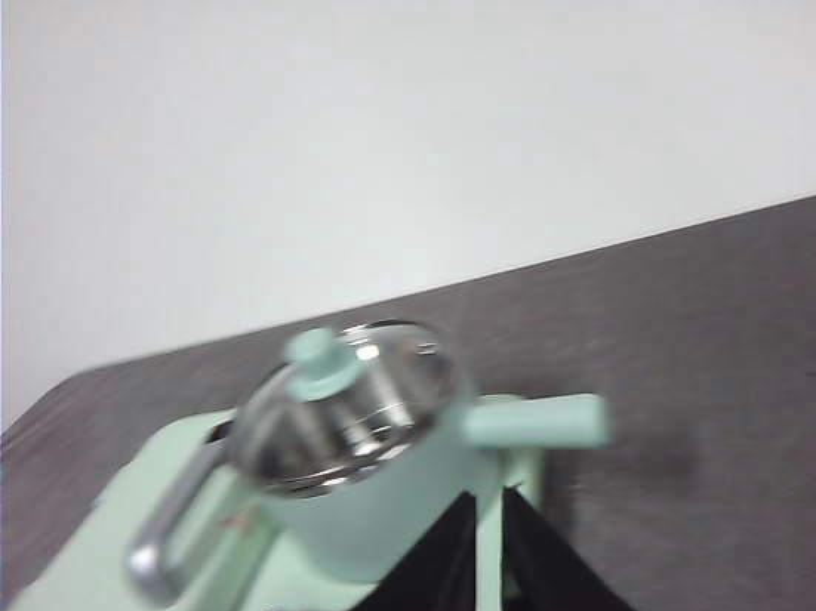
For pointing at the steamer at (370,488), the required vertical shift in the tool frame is down.
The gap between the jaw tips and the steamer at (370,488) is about 25.6 centimeters.
